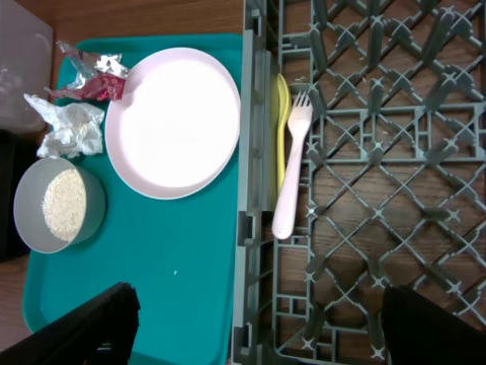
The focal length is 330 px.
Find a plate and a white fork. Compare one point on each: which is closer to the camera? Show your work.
Plate: at (173, 120), depth ≈ 41.4 cm
White fork: at (299, 122), depth ≈ 33.6 cm
Depths: 33.6 < 41.4
Answer: white fork
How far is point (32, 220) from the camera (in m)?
0.434
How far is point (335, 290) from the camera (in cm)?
33.6
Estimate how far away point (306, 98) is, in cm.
34.5
